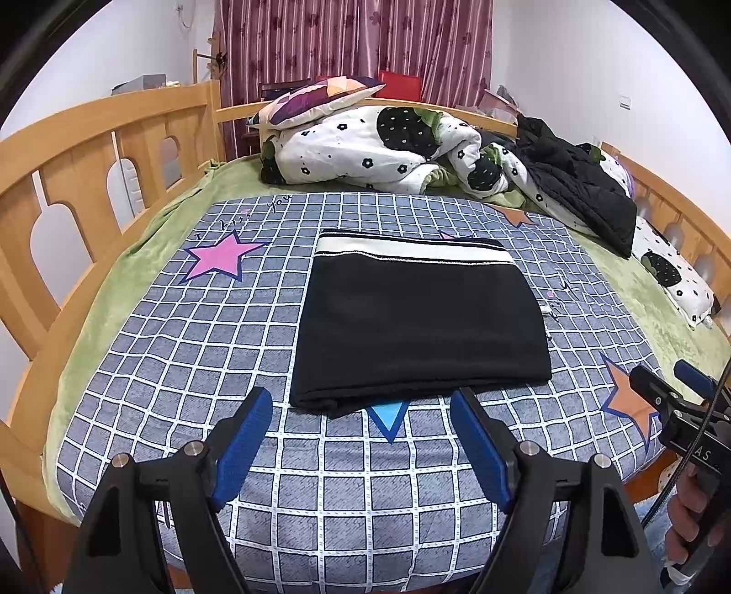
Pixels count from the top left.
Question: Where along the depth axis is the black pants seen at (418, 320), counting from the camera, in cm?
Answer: 33.3

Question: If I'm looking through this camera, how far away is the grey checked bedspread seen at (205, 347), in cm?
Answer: 32.4

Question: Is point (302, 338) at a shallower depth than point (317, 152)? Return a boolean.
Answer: True

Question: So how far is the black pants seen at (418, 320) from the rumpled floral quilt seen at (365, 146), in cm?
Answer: 49.9

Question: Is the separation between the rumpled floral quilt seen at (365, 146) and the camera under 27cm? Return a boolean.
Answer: False

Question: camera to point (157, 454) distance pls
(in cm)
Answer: 20.8

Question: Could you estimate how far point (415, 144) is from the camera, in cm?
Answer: 61.4

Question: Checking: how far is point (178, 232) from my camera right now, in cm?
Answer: 53.1

